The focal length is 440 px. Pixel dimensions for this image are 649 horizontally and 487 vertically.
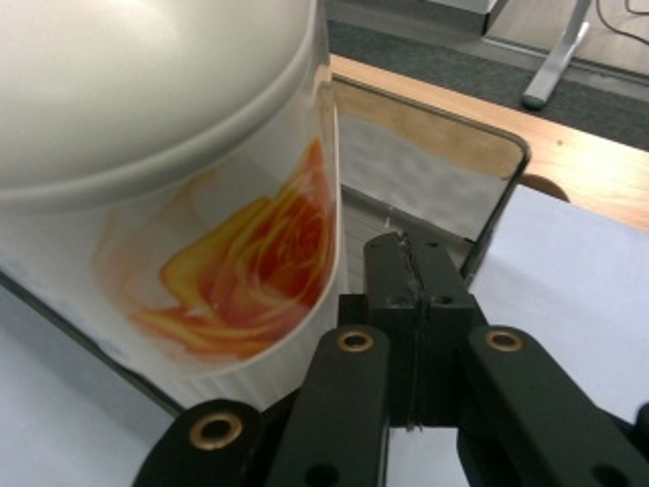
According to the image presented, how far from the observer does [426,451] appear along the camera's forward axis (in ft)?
0.588

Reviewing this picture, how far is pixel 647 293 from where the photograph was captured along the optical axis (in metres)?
0.209

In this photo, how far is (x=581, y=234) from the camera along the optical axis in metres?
0.232

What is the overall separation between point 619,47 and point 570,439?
1746 mm

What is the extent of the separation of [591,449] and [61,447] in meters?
0.216

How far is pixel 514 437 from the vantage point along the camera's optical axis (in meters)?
0.054

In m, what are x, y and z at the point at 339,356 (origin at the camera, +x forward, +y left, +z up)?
(0.068, -0.003, -0.017)

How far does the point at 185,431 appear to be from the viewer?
58mm

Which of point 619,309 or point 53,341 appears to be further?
point 53,341

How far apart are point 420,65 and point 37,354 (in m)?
1.405

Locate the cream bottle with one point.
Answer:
(136, 153)

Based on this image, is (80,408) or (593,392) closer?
(593,392)

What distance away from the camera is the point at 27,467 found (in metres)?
0.194

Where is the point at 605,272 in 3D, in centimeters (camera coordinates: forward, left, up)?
(21.7, -14.7, -1.5)

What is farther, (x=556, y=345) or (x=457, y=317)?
(x=556, y=345)

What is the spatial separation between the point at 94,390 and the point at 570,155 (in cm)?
31.7

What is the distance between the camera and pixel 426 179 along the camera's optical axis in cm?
22.3

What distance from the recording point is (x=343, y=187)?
0.873ft
